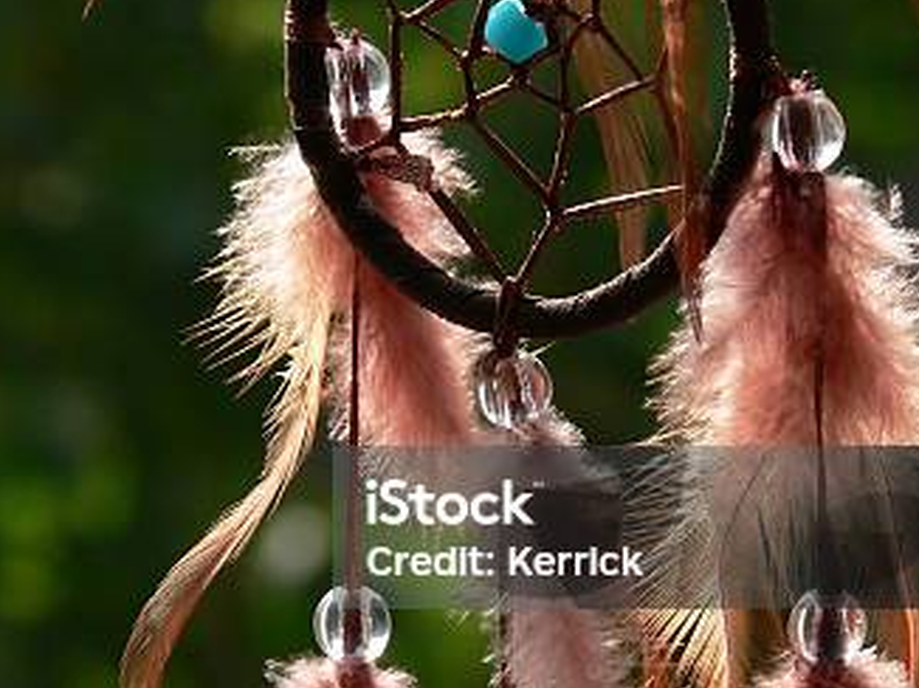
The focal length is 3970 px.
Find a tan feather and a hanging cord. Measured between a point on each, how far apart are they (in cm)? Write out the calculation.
Tan feather: at (229, 528), depth ≈ 47.6 cm
Hanging cord: at (353, 475), depth ≈ 46.3 cm
Difference in the image plane ≈ 1.6 cm
Depth difference = 47.6 − 46.3 = 1.3 cm
Distance = √(difference in the image plane² + depth difference²) = √(1.6² + 1.3²) = 2.1 cm
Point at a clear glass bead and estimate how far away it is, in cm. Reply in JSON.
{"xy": [359, 88], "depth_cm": 46.5}
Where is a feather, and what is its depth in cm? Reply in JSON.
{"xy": [286, 339], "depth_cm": 47.9}
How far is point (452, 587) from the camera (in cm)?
47.5
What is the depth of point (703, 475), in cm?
44.6
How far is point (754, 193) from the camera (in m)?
0.44
